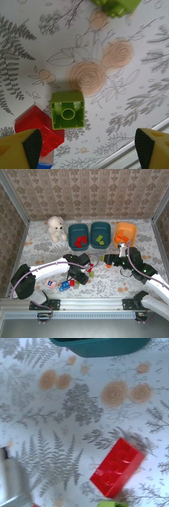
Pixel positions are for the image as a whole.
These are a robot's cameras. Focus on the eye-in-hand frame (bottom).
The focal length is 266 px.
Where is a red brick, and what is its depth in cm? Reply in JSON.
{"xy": [117, 467], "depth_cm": 30.5}
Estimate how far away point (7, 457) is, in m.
0.228
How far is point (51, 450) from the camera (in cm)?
40.2
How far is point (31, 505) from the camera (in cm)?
22.1
